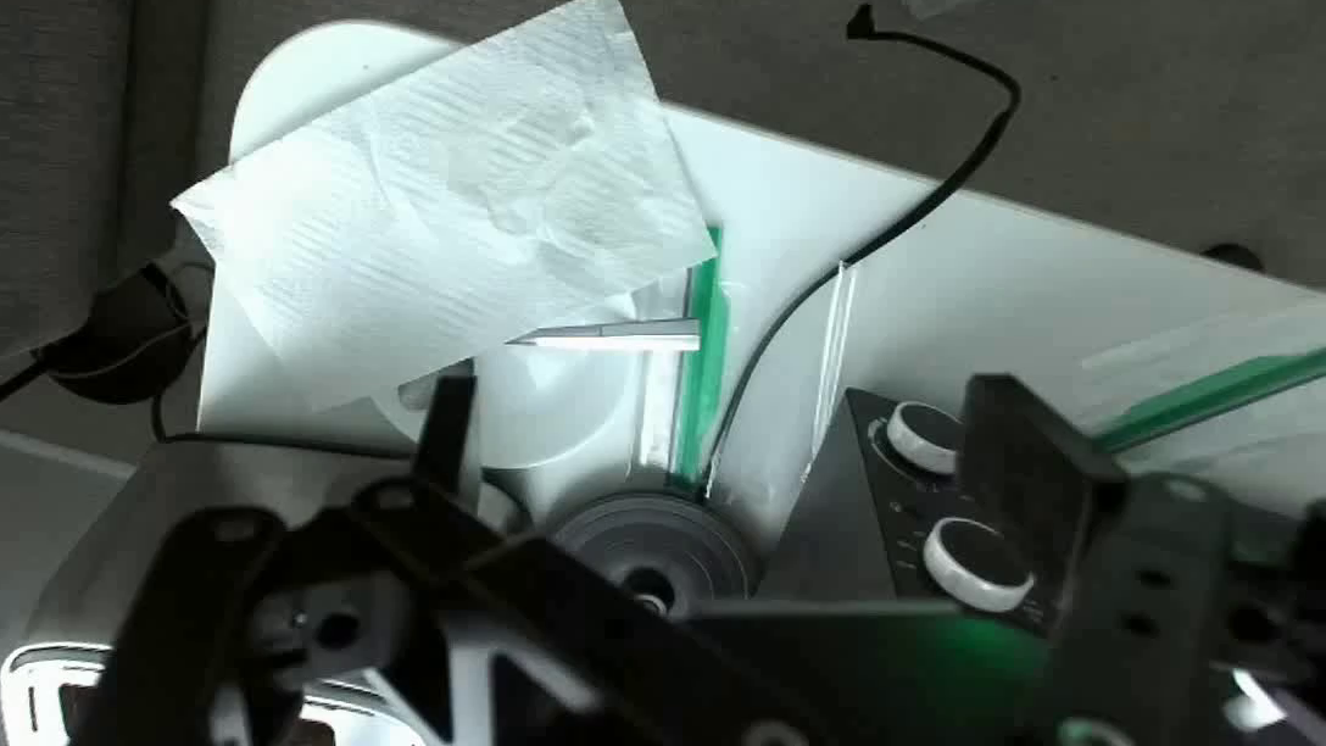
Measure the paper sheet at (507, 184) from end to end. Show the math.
Physical size ~ 27.3 cm
Edges: (237, 298), (663, 120)
Size in pixels = sqrt((663 - 237)**2 + (298 - 120)**2) = 462 px
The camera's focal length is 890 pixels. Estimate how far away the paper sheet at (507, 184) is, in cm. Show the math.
Depth = focal length * physical size / size in pixels = 890 * 27.3 / 462 = 52.6 cm
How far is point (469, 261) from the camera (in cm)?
51.2
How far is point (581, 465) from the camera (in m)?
0.56
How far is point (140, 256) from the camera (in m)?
1.15
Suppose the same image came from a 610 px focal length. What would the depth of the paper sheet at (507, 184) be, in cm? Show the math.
Depth = focal length * physical size / size in pixels = 610 * 27.3 / 462 = 36.0 cm
